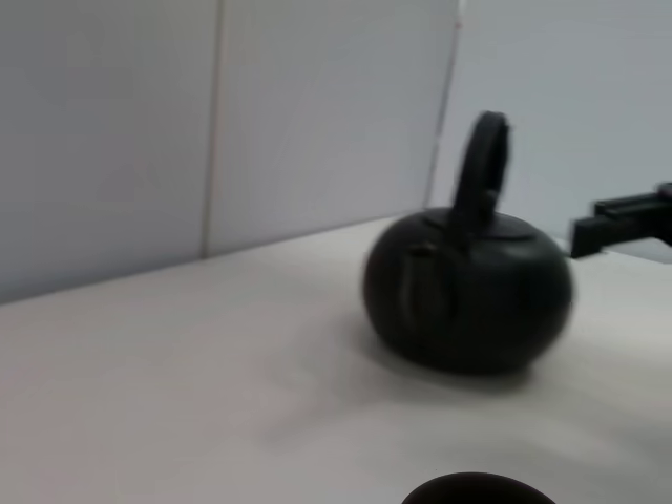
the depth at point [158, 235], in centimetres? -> Looks like 52.8 centimetres.
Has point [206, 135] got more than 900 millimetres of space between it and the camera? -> No
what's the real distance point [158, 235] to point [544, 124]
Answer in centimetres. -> approx 50.8 centimetres
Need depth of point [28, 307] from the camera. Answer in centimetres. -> 43.1 centimetres, roughly.
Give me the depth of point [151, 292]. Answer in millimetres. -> It's about 477 millimetres away.
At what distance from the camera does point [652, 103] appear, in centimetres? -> Around 72.6 centimetres.
